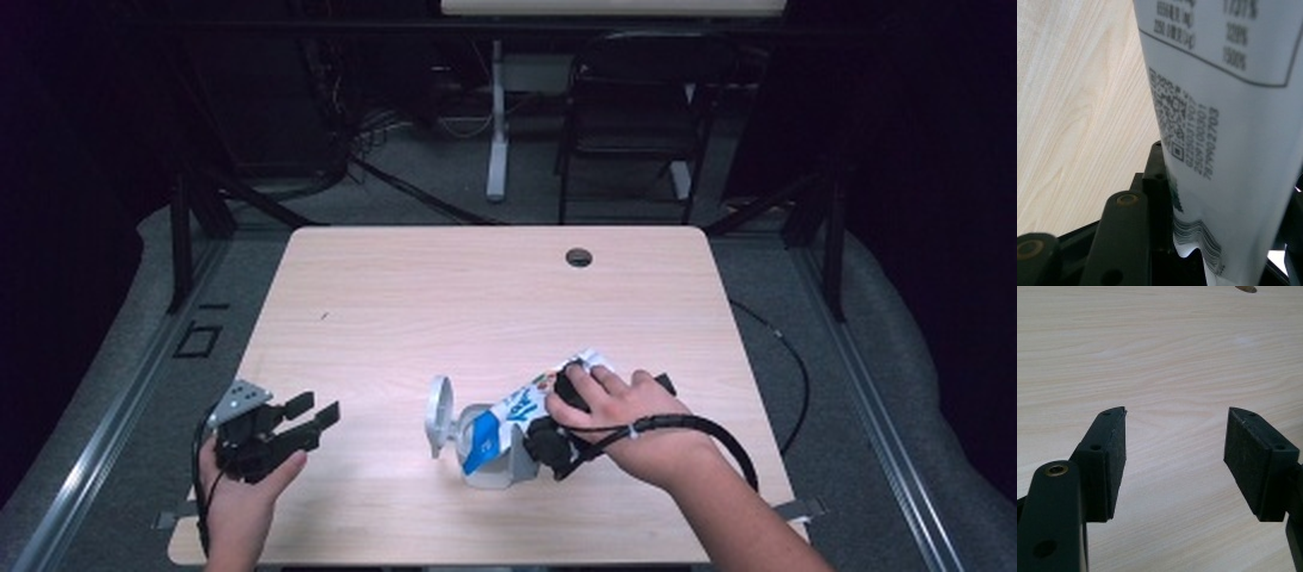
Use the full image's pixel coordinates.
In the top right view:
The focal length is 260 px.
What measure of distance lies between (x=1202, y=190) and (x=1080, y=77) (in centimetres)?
19.6

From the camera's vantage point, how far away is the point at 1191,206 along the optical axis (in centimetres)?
7.8

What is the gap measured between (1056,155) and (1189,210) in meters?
0.230

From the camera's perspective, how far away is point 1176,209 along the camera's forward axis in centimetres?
8.4

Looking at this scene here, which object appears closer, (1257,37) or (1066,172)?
(1257,37)

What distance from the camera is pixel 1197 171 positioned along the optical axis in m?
0.069

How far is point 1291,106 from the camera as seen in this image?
0.151 ft

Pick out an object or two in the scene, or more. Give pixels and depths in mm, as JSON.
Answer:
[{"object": "packet", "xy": [1241, 119], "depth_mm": 52}]

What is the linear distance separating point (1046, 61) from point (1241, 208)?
0.192 meters

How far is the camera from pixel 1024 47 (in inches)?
7.36

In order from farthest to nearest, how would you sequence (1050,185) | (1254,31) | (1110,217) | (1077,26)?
(1050,185), (1077,26), (1110,217), (1254,31)

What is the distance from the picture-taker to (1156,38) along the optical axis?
0.057m

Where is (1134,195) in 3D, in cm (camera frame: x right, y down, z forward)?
(-0.7, 1.5, 7.7)

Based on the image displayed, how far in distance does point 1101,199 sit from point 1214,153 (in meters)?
0.374

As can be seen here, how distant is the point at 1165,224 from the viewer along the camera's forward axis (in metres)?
0.085

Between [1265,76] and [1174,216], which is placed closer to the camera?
[1265,76]

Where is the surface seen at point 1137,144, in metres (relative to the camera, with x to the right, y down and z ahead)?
(-0.031, 0.003, 0.386)

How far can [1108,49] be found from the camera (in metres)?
0.236
